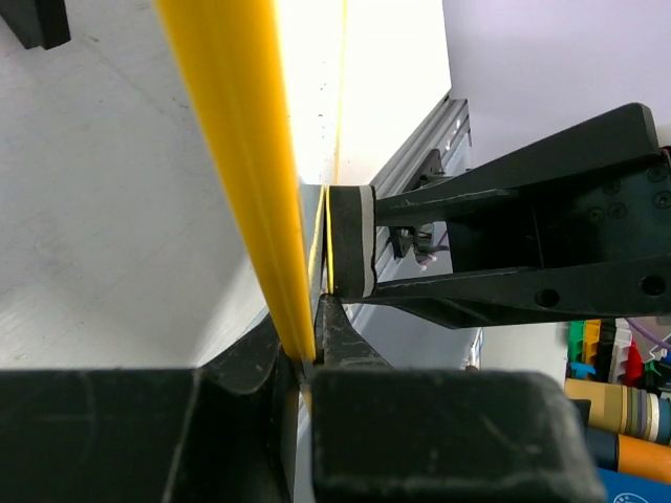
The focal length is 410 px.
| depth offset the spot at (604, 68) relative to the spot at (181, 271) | 38.3 centimetres. |
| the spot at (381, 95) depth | 46.9 centimetres. |
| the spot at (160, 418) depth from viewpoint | 3.3 centimetres. |
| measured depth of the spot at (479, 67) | 71.3 centimetres. |
